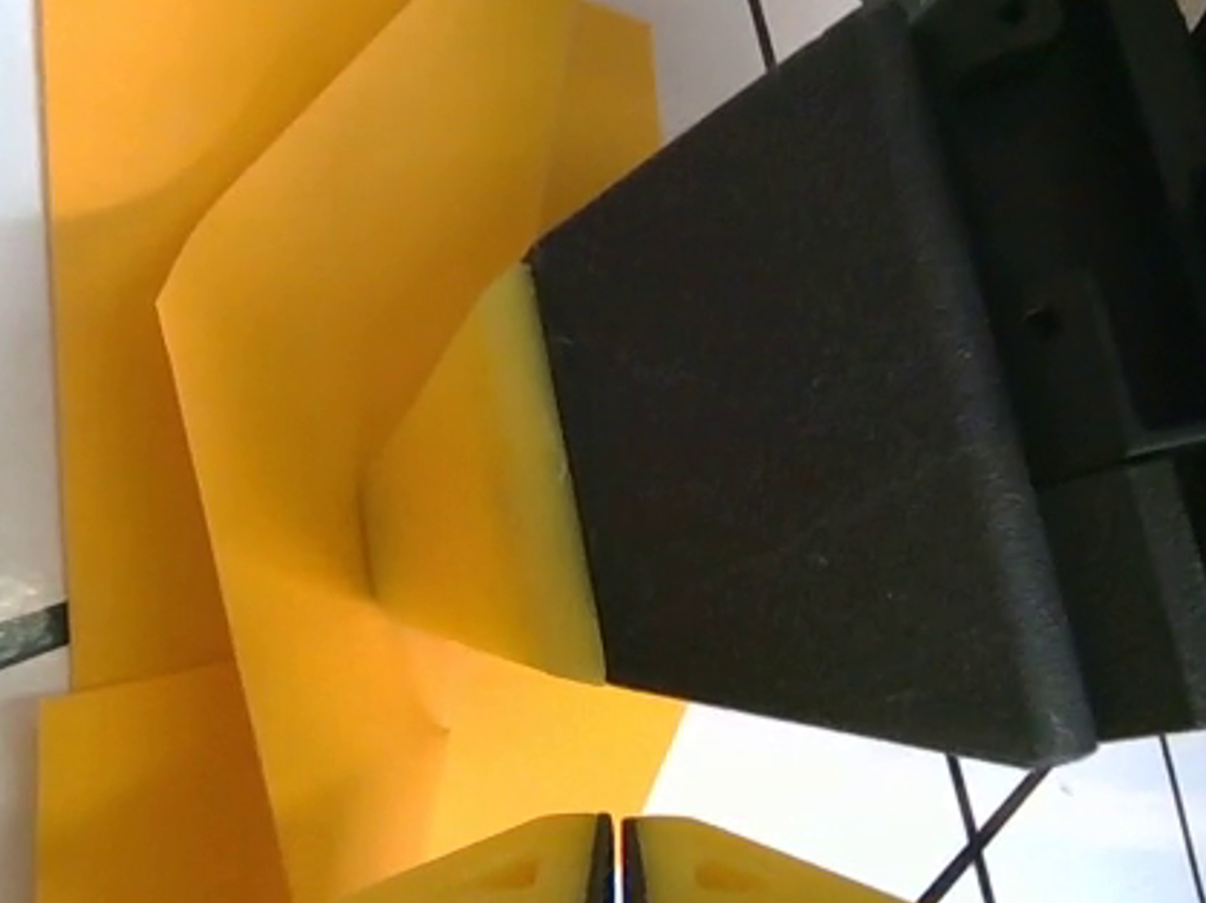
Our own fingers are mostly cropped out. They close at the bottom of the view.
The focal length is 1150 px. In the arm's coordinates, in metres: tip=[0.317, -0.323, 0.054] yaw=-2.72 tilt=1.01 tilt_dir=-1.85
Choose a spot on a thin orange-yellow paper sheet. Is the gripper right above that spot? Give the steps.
Thin orange-yellow paper sheet: at (324, 113)
Spot straight below the gripper: (333, 833)
Error right in the image ≈ -0.008 m
Error up in the image ≈ 0.082 m
Image right, in the arm's axes = (cos(yaw), sin(yaw)) = (cos(-2.72), sin(-2.72)) = (-0.912, -0.409)
Image up, in the arm's axes = (-sin(yaw), cos(yaw)) = (0.409, -0.912)
Move = error right × image right + error up × image up = -0.008 × (-0.912, -0.409) + 0.082 × (0.409, -0.912) = (0.041, -0.072) m
Target = tip + move = (0.317, -0.323) + (0.041, -0.072) = (0.358, -0.395) m
Length of the move = √(0.041² + (-0.072)²) = 0.083 m
Lined up (within 0.02 m)? 0.083 ≥ 0.02, so no
